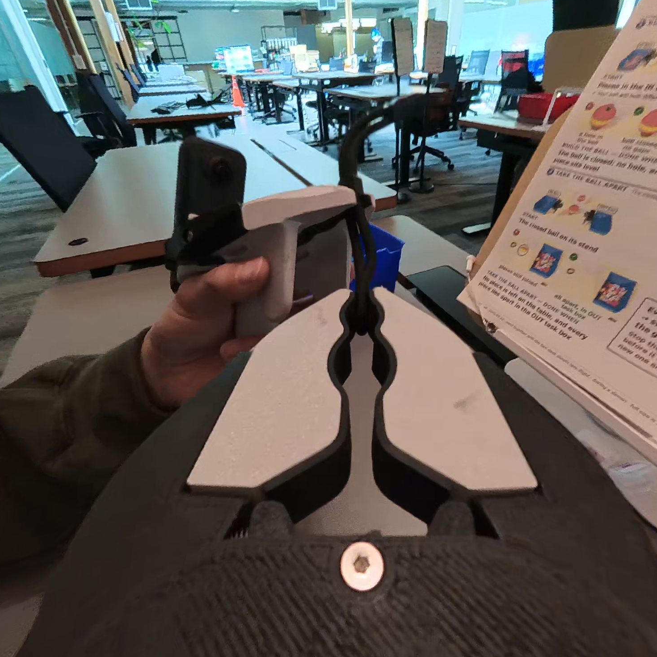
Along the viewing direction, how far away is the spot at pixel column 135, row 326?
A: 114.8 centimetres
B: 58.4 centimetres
B

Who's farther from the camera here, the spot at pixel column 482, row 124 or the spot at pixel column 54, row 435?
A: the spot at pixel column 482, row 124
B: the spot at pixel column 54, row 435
A

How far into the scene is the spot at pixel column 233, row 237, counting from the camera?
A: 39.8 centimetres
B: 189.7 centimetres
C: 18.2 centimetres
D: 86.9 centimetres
C

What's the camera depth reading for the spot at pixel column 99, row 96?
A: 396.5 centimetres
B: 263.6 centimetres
B

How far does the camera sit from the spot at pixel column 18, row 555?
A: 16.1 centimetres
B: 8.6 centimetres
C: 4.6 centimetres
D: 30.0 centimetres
D

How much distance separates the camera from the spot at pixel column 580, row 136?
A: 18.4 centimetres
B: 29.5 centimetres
B

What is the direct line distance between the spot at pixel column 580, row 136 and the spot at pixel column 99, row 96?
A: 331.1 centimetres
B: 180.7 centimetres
A

